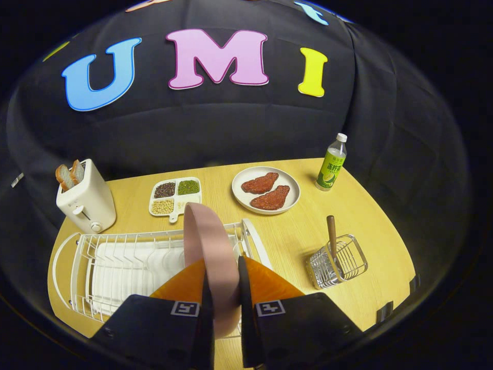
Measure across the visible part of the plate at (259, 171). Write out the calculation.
Actual size ≈ 20.1 cm
Edge pixels: (232, 190), (300, 190)
Size in pixels = 300 − 232 = 68 px
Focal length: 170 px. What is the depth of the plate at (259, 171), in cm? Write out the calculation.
Depth = focal length × actual size ÷ size in pixels = 170 × 20.1 ÷ 68 = 50.3 cm
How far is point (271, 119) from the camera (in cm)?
57.1
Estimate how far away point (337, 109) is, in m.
0.604
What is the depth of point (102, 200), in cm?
34.9
